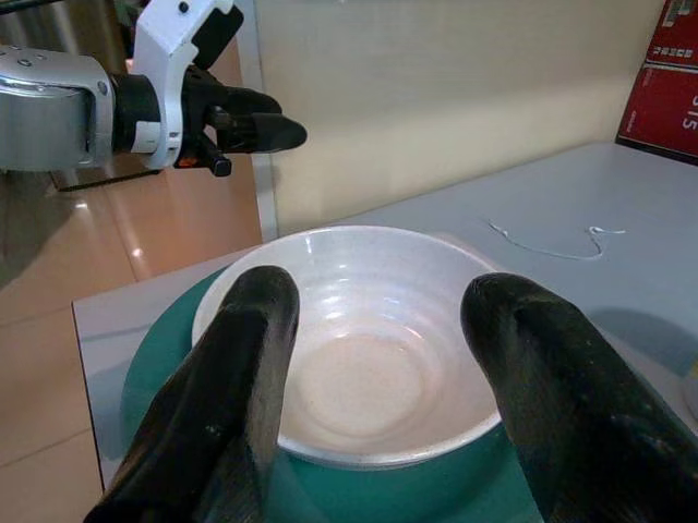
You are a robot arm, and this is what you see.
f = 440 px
Estimate the distance from the camera to the point at column 350, row 392.
0.238 meters

Estimate the distance from the camera to the point at column 236, row 149.
0.294 meters

Estimate the distance from the camera to the point at column 524, row 254.
0.388 meters

Estimate the distance from the camera to the point at column 92, row 399.
0.255 meters

Estimate the distance from the camera to the point at column 300, row 158.
0.413 meters

Estimate the distance from the camera to the point at column 352, row 71.
0.403 meters

camera to the point at column 421, row 451 distance pls
0.166 meters

